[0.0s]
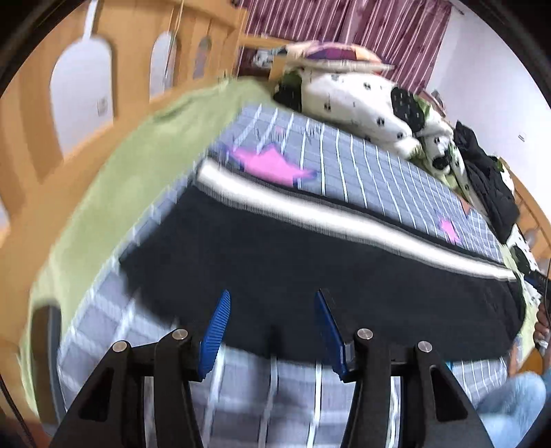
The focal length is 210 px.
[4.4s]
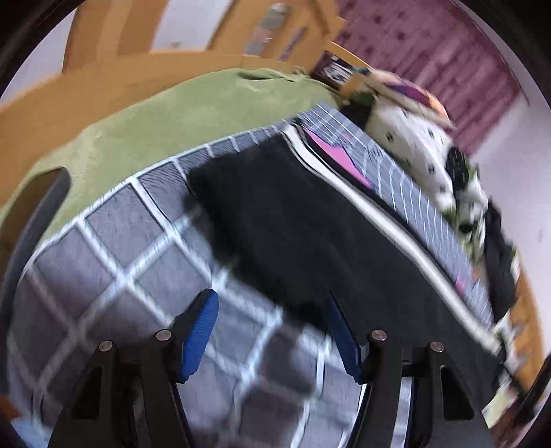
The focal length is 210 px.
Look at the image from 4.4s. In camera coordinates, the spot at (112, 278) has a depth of 8 cm.
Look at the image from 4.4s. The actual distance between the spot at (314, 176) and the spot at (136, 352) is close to 22 cm.
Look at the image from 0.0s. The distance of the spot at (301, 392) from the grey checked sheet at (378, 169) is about 52 cm.
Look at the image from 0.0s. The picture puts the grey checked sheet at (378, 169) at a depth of 47 cm.
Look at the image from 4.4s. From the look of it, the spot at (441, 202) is 54 cm from the camera.
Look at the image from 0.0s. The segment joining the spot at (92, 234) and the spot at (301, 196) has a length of 28 cm.
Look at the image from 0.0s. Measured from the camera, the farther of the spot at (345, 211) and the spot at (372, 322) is the spot at (345, 211).
